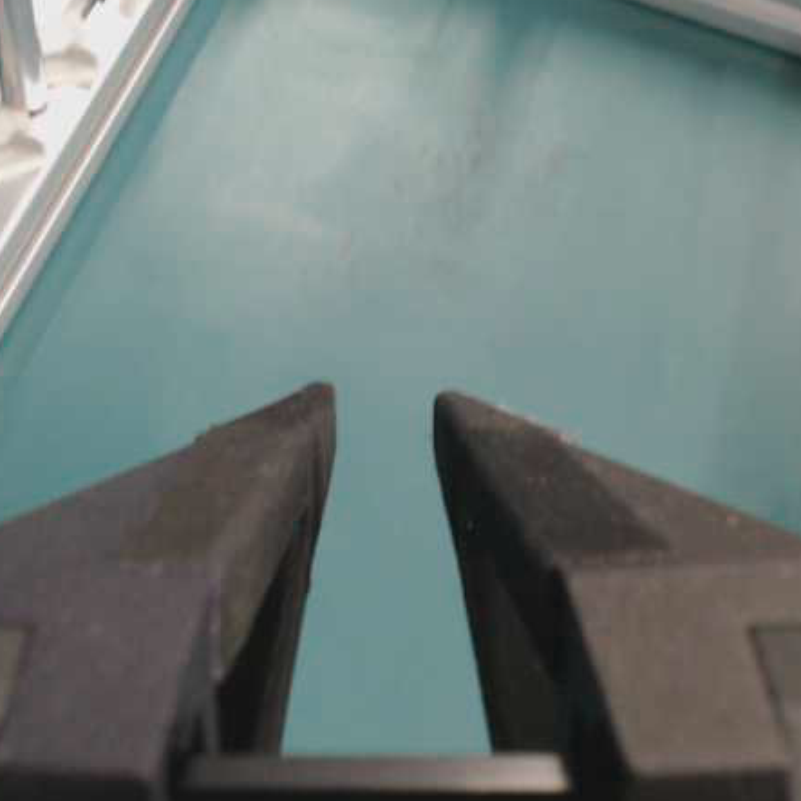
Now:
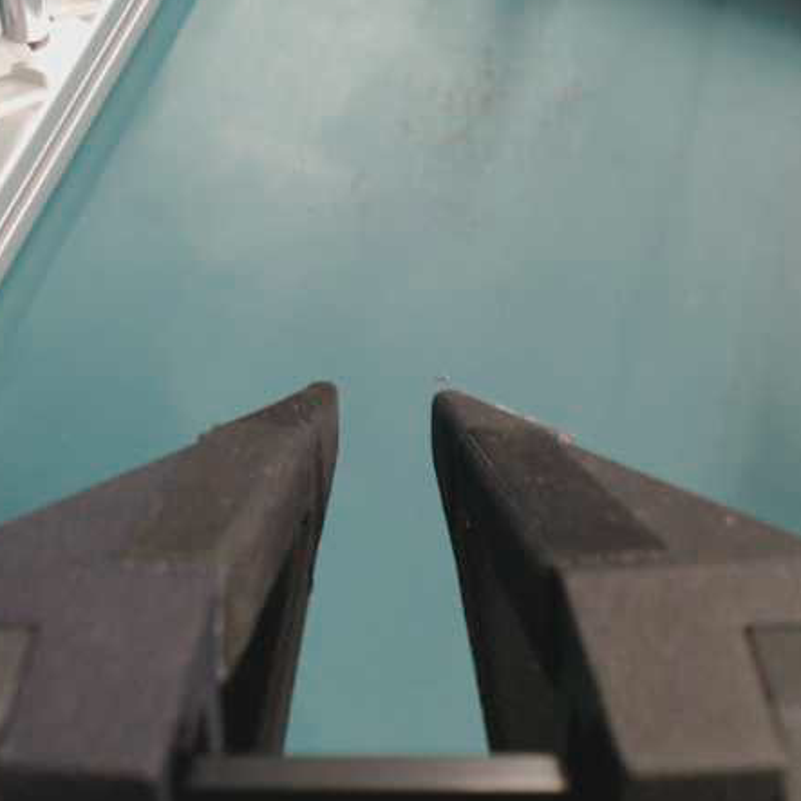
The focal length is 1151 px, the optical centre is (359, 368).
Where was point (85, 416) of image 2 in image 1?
[81, 474]
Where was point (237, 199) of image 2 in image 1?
[232, 258]
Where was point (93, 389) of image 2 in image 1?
[89, 447]
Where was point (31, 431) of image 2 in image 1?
[28, 488]
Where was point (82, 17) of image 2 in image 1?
[80, 85]
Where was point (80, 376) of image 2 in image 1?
[76, 434]
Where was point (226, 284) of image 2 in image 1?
[221, 342]
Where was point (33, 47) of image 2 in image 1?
[32, 115]
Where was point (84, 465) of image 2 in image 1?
hidden
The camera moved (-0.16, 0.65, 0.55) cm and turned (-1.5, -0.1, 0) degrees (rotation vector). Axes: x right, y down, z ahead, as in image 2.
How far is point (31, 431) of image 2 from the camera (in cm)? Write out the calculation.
In image 1: (28, 488)
Lens distortion: small
With the camera's turn undone = (28, 488) rotated by (1.5, 0.1, 0) degrees = (31, 458)
Parallax in y = 458 - 431 = 27 px
Pixels from centre = 458 - 368 = 90 px
Depth = (focal length · move down - pixels from centre · move ahead) / parallax = (1151 · 0.65 - 90 · 0.55) / 27 = (748.15 - 49.5) / 27 = 698.65 / 27 = 25.9 cm
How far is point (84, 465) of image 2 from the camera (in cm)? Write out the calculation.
In image 1: hidden, so can't triangulate
Depth ≈ 26.2 cm
